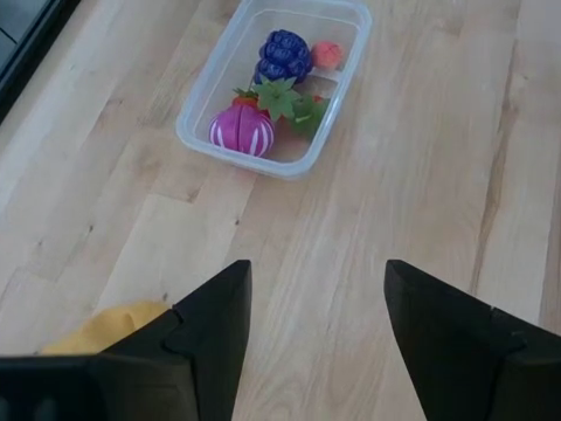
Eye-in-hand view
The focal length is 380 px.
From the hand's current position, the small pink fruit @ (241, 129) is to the left.
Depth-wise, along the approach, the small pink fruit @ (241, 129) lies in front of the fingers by 20.7 cm.
